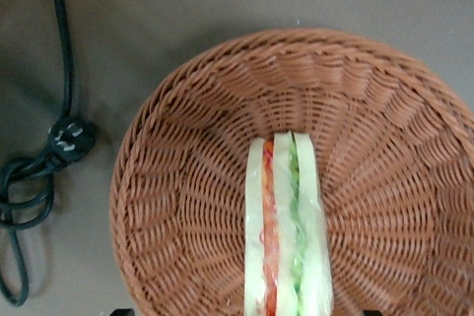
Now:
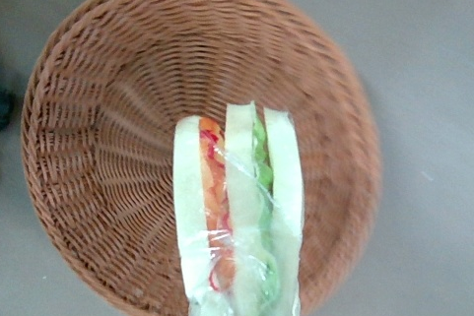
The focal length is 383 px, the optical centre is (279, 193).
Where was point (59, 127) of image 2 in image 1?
[151, 171]
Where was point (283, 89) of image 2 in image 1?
[400, 156]
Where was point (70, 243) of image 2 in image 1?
[148, 294]
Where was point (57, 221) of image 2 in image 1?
[137, 270]
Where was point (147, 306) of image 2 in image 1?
out of view
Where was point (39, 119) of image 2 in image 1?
[135, 164]
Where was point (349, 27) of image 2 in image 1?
out of view
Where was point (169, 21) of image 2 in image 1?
[288, 74]
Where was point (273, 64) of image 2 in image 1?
[393, 129]
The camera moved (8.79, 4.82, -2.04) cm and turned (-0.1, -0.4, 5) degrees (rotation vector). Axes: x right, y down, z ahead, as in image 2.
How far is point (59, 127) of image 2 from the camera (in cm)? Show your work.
In image 1: (151, 171)
Lens distortion: small
Without the rotation = (151, 171) rotated by (0.1, 0.4, -5) degrees = (152, 181)
Parallax in x = 152 - 59 = 93 px
Pixels from centre = 152 - 279 = -127 px
Depth = (focal length * move right - pixels from centre * move ahead) / parallax = (383 * 8.79 - (-127) * (-2.04)) / 93 = (3366.57 - 259.08) / 93 = 3107.49 / 93 = 33.4 cm
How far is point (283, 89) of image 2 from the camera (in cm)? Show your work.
In image 1: (400, 156)
Lens distortion: small
Without the rotation = (400, 156) rotated by (0.1, 0.4, -5) degrees = (399, 145)
Parallax in x = 399 - 283 = 116 px
Pixels from centre = 399 - 279 = 120 px
Depth = (focal length * move right - pixels from centre * move ahead) / parallax = (383 * 8.79 - 120 * (-2.04)) / 116 = (3366.57 - (-244.8)) / 116 = 3611.37 / 116 = 31.1 cm
